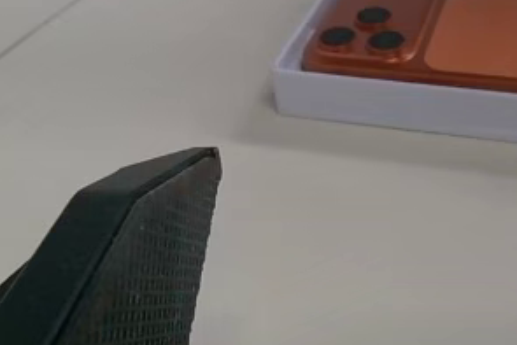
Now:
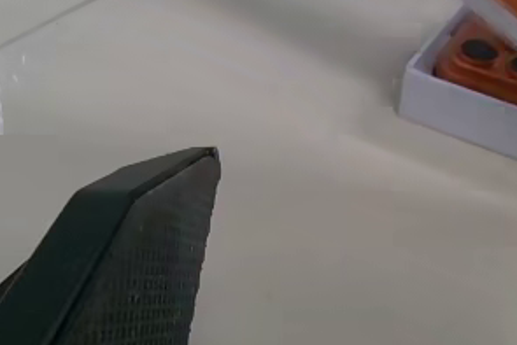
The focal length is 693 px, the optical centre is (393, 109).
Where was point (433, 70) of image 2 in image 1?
[301, 66]
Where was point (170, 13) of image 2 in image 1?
[53, 69]
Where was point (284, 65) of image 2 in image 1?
[167, 93]
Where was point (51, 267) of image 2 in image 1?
on the gripper
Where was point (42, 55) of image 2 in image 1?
out of view
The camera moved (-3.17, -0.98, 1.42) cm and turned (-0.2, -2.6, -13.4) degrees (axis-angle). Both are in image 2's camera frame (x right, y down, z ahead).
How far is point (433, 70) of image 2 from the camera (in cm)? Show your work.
Same point in image 1: (301, 66)
Lens distortion: small
With the camera's turn undone = (301, 66) rotated by (0.2, 2.6, 13.4) degrees = (345, 47)
Shift in x = 345 - 433 = -88 px
Pixels from centre = 345 - 393 = -48 px
Depth = (focal length × move right - pixels from centre × move ahead) / shift = (693 × (-3.17) - (-48) × 1.42) / (-88) = (-2196.81 - (-68.16)) / (-88) = -2128.65 / (-88) = 24.2 cm
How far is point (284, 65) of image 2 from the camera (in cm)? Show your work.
Same point in image 1: (167, 93)
Lens distortion: small
With the camera's turn undone = (167, 93) rotated by (0.2, 2.6, 13.4) degrees = (211, 43)
Shift in x = 211 - 284 = -73 px
Pixels from centre = 211 - 393 = -182 px
Depth = (focal length × move right - pixels from centre × move ahead) / shift = (693 × (-3.17) - (-182) × 1.42) / (-73) = (-2196.81 - (-258.44)) / (-73) = -1938.37 / (-73) = 26.6 cm
